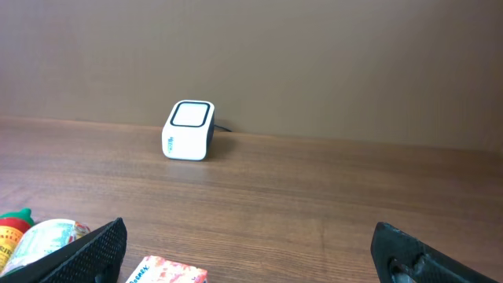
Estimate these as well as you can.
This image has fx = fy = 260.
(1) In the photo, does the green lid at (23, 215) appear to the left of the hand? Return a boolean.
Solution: True
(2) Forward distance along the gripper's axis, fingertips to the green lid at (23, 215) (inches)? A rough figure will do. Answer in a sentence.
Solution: The fingertips would draw level with the green lid at (23, 215) after a forward move of 7 inches.
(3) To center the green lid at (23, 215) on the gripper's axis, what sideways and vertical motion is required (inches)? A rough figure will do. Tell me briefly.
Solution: Move the gripper 11 inches left and 6 inches down.
